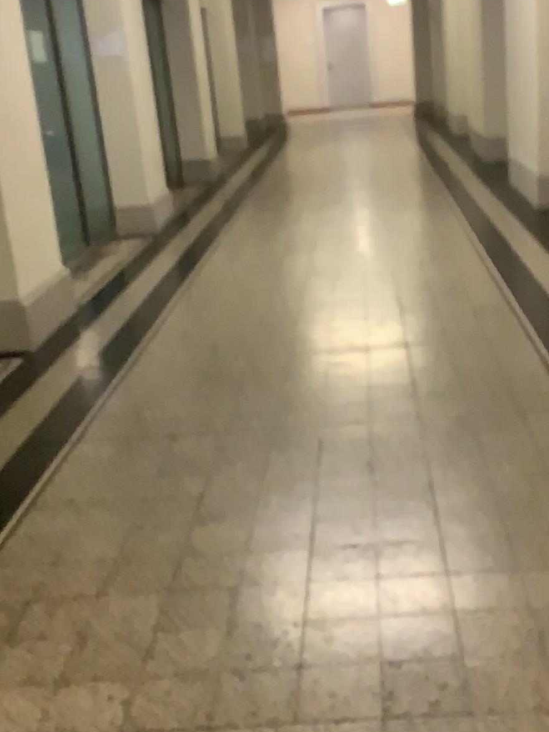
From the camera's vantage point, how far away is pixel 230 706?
2344mm

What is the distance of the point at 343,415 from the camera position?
401cm

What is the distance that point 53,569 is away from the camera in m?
3.06

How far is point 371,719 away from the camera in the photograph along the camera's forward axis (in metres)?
2.23

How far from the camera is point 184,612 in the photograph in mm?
2753

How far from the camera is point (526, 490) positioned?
3211 millimetres

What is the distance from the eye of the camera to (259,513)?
3271mm

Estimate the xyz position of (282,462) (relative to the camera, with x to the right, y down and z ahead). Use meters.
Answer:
(0.03, 0.36, 3.64)

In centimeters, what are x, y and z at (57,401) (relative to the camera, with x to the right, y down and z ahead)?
(-99, 16, 453)

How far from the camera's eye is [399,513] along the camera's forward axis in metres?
3.16

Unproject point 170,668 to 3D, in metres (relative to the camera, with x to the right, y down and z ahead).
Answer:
(-0.26, 0.76, 2.51)

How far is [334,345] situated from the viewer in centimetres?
488
